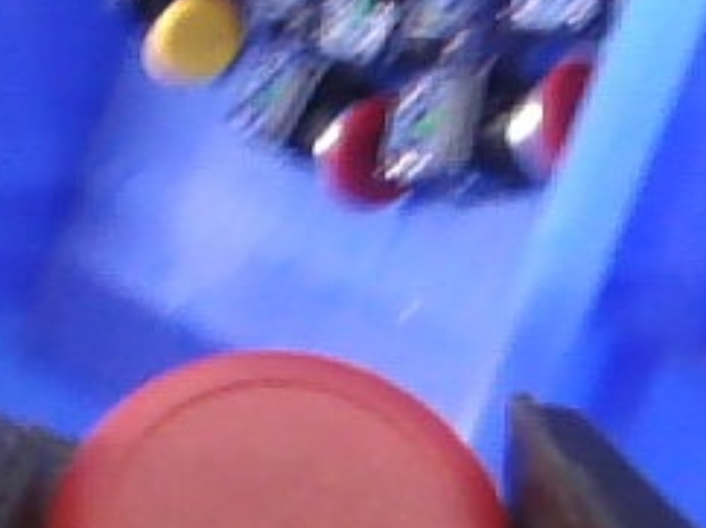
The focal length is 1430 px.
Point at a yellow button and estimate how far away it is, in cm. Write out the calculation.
Pixel: (191, 45)
Endpoints: (147, 36), (243, 36)
Size in pixels = 243 − 147 = 96 px
True size ≈ 4.0 cm
Depth = focal length × true size / size in pixels = 1430 × 4.0 / 96 = 59.6 cm
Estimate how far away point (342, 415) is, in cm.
10.8
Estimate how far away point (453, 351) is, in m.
0.45
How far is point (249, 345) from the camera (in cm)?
52.4
